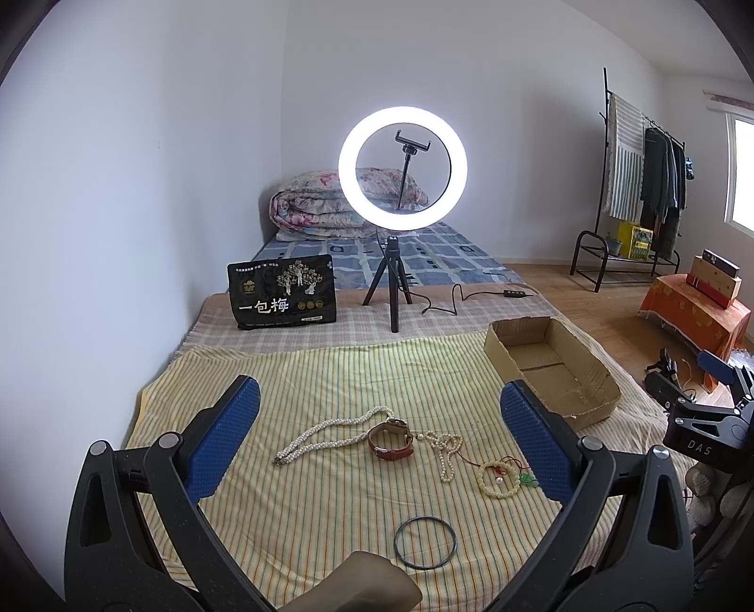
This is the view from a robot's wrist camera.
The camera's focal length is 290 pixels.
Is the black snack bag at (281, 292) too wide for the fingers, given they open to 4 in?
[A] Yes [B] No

A

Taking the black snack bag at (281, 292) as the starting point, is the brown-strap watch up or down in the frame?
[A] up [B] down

B

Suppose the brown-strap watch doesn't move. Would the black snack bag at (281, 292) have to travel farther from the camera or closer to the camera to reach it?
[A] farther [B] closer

B

